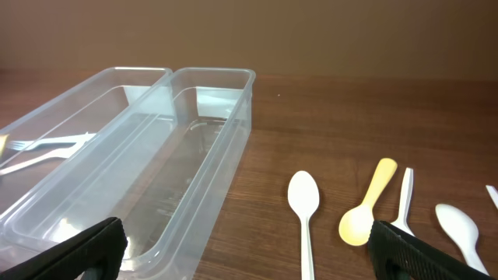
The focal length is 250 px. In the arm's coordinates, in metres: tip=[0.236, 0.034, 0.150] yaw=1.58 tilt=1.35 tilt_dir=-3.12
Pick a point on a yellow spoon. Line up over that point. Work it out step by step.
Yellow spoon: pixel (356, 221)
Where the gripper would land: below the picture
Offset right in the picture ≈ 0.108 m
Offset up in the picture ≈ 0.104 m
Picture right, in the arm's axes = (cos(yaw), sin(yaw)) = (cos(1.58), sin(1.58)) = (-0.009, 1.000)
Picture up, in the arm's axes = (-sin(yaw), cos(yaw)) = (-1.000, -0.009)
Move = offset right × picture right + offset up × picture up = 0.108 × (-0.009, 1.000) + 0.104 × (-1.000, -0.009) = (-0.105, 0.107) m
Goal = tip + move = (0.236, 0.034) + (-0.105, 0.107) = (0.131, 0.141) m
Length of the move = √((-0.105)² + 0.107²) = 0.150 m
Lined up already (within 0.02 m)? 0.150 ≥ 0.02, so no
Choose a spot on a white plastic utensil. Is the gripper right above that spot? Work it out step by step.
White plastic utensil: pixel (405, 191)
Where the gripper would land: below the picture
Offset right in the picture ≈ 0.184 m
Offset up in the picture ≈ 0.150 m
Picture right, in the arm's axes = (cos(yaw), sin(yaw)) = (cos(1.58), sin(1.58)) = (-0.009, 1.000)
Picture up, in the arm's axes = (-sin(yaw), cos(yaw)) = (-1.000, -0.009)
Move = offset right × picture right + offset up × picture up = 0.184 × (-0.009, 1.000) + 0.150 × (-1.000, -0.009) = (-0.152, 0.183) m
Goal = tip + move = (0.236, 0.034) + (-0.152, 0.183) = (0.084, 0.217) m
Length of the move = √((-0.152)² + 0.183²) = 0.238 m
Lined up (within 0.02 m)? 0.238 ≥ 0.02, so no
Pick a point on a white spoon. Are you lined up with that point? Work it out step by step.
White spoon: pixel (457, 224)
Where the gripper would land: below the picture
Offset right in the picture ≈ 0.213 m
Offset up in the picture ≈ 0.102 m
Picture right, in the arm's axes = (cos(yaw), sin(yaw)) = (cos(1.58), sin(1.58)) = (-0.009, 1.000)
Picture up, in the arm's axes = (-sin(yaw), cos(yaw)) = (-1.000, -0.009)
Move = offset right × picture right + offset up × picture up = 0.213 × (-0.009, 1.000) + 0.102 × (-1.000, -0.009) = (-0.104, 0.212) m
Goal = tip + move = (0.236, 0.034) + (-0.104, 0.212) = (0.132, 0.246) m
Length of the move = √((-0.104)² + 0.212²) = 0.236 m
Lined up (within 0.02 m)? 0.236 ≥ 0.02, so no
